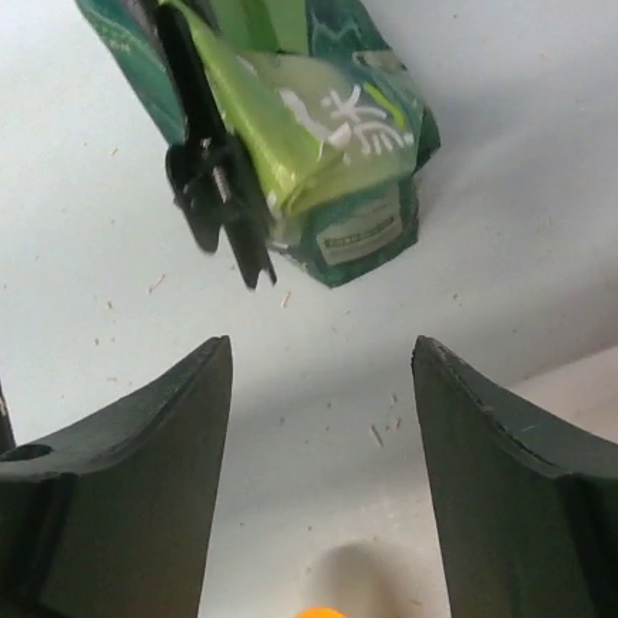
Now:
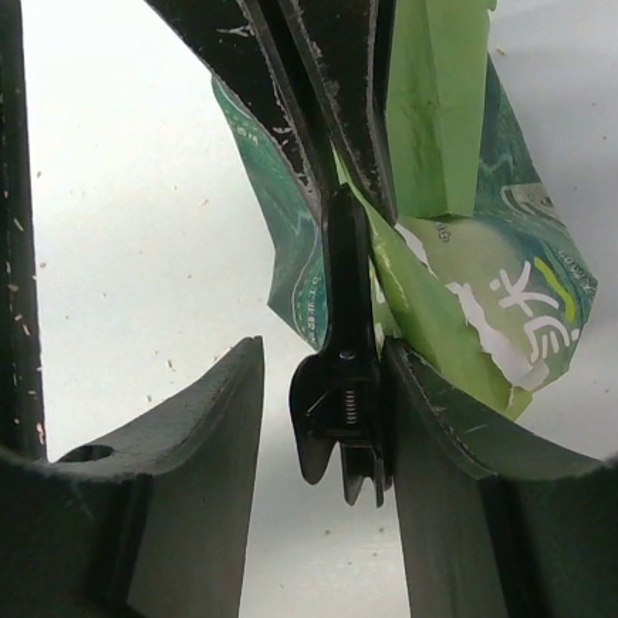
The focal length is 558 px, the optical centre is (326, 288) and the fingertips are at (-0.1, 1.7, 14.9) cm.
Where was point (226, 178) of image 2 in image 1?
[130, 125]
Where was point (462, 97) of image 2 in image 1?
out of view
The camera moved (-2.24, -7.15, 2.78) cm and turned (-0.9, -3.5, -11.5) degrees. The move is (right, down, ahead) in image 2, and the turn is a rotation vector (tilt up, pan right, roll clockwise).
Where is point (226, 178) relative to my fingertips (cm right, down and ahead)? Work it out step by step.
In image 1: (130, 125)
Lens distortion: small
Corrected for the turn = (130, 125) rotated by (0.9, 3.5, 11.5) degrees = (203, 86)
Disparity in y = 86 - 178 = -92 px
Pixels from centre = 86 - 288 = -202 px
Depth = (focal length * move down - pixels from centre * move ahead) / disparity = (558 * (-7.15) - (-202) * 2.78) / (-92) = (-3989.7 - (-561.56)) / (-92) = -3428.14 / (-92) = 37.3 cm
Right of the camera = (x - centre x) * depth / focal length = (226 - 326) * 37.3 / 558 = -6.7 cm
Down from the camera = (y - centre y) * depth / focal length = (178 - 288) * 37.3 / 558 = -7.4 cm
Offset = (right, down, depth) - fingertips = (-6.7, -7.4, 37.3) - (-0.1, 1.7, 14.9) = (-6.6, -9.1, 22.4) cm
Between the fingers? no
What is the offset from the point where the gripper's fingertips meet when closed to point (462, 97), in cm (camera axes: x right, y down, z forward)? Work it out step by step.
In image 1: out of view, so can't triangulate
Depth ~ 20.4 cm
Right of the camera = (x - centre x) * depth / focal length = (462 - 326) * 20.4 / 558 = 5.0 cm
Down from the camera = (y - centre y) * depth / focal length = (97 - 288) * 20.4 / 558 = -7.0 cm
Offset = (right, down, depth) - fingertips = (5.0, -7.0, 20.4) - (-0.1, 1.7, 14.9) = (5.1, -8.7, 5.5) cm
Between the fingers? no
